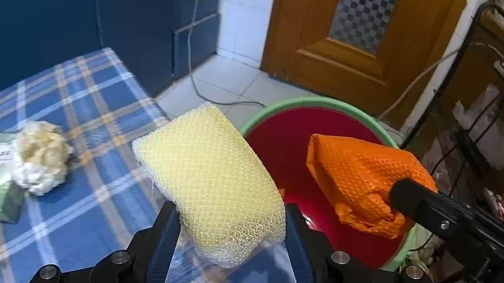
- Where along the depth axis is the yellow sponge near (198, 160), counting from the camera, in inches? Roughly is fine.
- 5 in
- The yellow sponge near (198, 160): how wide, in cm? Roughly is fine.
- 5 cm
